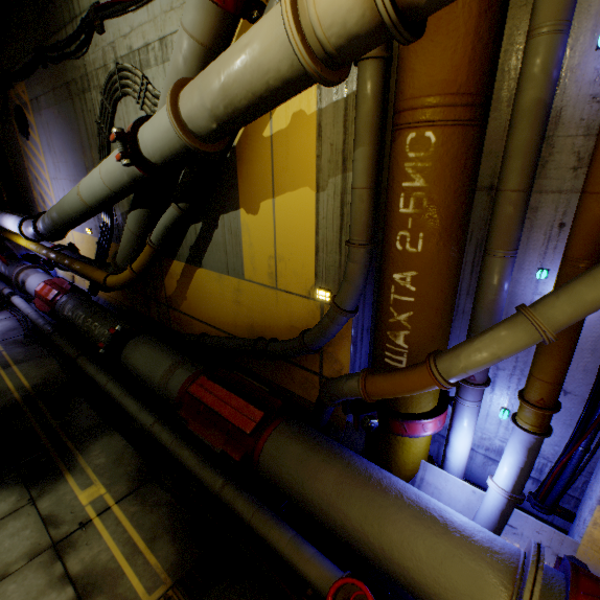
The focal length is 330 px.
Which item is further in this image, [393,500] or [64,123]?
[64,123]

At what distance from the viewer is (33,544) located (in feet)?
10.9

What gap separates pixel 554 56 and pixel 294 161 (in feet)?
7.68

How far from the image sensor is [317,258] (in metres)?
3.96

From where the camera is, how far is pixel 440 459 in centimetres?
415

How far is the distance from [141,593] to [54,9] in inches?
371

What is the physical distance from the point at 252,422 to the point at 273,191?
2756 millimetres

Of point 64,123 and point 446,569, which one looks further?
point 64,123

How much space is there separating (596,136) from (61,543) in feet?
19.5

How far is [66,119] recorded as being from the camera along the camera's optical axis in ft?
24.7

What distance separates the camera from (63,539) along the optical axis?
11.1 feet

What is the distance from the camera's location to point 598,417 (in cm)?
288

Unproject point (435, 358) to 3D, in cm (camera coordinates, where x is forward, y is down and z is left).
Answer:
(272, 47, -111)

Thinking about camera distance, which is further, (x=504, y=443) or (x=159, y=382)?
(x=159, y=382)

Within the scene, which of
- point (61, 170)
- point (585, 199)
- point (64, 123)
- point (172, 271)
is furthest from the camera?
point (61, 170)

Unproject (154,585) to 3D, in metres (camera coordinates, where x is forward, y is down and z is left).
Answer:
(2.98, 2.58, 1.31)

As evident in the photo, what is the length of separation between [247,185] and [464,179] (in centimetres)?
268

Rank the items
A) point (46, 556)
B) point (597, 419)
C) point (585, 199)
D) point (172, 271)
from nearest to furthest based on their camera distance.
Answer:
1. point (585, 199)
2. point (597, 419)
3. point (46, 556)
4. point (172, 271)

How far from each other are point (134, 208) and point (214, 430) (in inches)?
135

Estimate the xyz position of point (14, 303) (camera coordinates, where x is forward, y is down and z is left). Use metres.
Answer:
(8.94, 0.10, 7.64)

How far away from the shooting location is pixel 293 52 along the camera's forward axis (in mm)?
2110

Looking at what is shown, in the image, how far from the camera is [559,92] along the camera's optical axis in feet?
8.41

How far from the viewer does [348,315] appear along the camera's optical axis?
3.58m
